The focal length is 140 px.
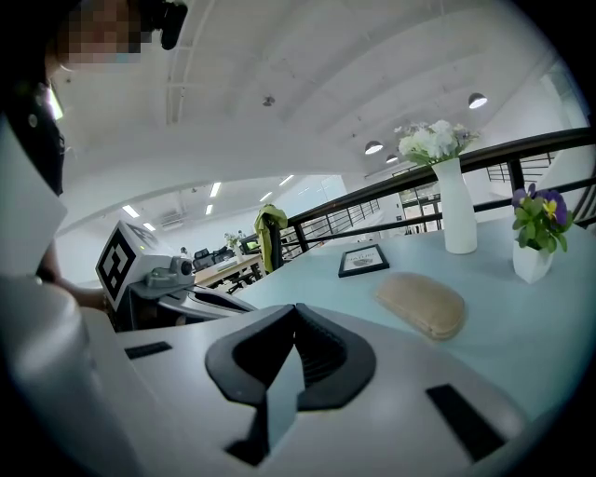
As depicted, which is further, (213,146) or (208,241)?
(208,241)

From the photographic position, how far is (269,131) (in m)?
2.754

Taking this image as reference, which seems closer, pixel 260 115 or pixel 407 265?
pixel 407 265

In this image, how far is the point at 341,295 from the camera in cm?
32.3

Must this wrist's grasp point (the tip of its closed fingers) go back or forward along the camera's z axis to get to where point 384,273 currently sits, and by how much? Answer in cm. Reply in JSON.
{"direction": "forward", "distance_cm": 23.2}

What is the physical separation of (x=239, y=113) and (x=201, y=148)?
1.085 meters

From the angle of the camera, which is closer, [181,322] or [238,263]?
[181,322]

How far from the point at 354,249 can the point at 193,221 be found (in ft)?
18.329

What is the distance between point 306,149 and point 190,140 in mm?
2774

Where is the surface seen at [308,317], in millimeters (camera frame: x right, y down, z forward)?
(6, 53, 84)

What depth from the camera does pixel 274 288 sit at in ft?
1.661

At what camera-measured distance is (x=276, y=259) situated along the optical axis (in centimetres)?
108.2

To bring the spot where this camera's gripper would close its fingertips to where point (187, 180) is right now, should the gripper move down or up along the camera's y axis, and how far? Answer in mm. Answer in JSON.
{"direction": "up", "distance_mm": 957}

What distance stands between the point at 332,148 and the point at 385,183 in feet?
14.454

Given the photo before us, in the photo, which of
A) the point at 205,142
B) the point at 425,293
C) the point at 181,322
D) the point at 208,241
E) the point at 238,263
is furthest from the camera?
the point at 208,241

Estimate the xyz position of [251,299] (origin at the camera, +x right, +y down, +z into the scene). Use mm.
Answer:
(-173, 235, 472)

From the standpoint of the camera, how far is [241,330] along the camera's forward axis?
6.3 cm

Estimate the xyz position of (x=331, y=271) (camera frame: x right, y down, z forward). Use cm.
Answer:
(11.5, 12.9, 48.1)

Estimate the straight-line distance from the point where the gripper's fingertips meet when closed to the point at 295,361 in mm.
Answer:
169

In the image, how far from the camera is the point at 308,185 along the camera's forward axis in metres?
5.429

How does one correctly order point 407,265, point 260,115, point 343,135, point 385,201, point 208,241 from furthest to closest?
point 385,201
point 208,241
point 343,135
point 260,115
point 407,265

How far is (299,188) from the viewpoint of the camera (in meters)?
5.658

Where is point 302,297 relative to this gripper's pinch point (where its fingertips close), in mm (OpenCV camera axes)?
(15, 124, 272)

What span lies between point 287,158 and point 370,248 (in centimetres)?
330.3

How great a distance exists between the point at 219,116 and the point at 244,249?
261.6cm

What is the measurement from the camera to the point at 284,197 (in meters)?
5.928

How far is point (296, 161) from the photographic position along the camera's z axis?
3341 mm
